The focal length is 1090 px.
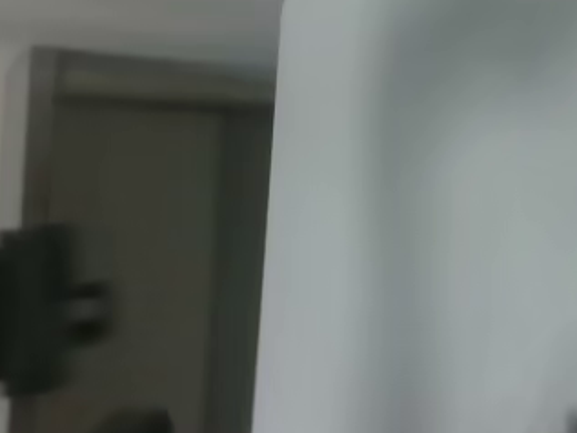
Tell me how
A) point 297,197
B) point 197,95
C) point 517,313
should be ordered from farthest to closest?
point 197,95, point 297,197, point 517,313

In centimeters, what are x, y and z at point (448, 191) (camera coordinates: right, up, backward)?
(7.2, 1.1, -48.6)

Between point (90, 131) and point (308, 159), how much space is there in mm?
1254

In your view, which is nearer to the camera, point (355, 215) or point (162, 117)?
point (355, 215)

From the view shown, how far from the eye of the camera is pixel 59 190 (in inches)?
73.74

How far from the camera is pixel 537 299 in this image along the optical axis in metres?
0.41

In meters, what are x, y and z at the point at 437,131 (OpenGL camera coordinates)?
(0.069, 0.039, -0.500)

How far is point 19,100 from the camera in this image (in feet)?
6.07

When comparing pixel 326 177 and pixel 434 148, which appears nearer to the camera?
pixel 434 148

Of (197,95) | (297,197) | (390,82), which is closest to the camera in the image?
(390,82)

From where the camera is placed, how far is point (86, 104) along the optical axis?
1864mm

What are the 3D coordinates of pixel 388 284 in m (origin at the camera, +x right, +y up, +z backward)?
(0.050, -0.034, -0.546)

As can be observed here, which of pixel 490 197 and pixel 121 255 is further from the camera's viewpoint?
pixel 121 255

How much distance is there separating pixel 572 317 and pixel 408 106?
0.18m

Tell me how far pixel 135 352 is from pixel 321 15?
4.709 ft

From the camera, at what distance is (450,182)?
0.48 metres

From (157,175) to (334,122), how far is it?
1363mm

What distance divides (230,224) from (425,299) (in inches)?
62.76

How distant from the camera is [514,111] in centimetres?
43.2

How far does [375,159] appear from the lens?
0.57 meters

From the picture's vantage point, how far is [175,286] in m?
2.06

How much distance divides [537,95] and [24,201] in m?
1.52

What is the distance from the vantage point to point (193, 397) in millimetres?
2123
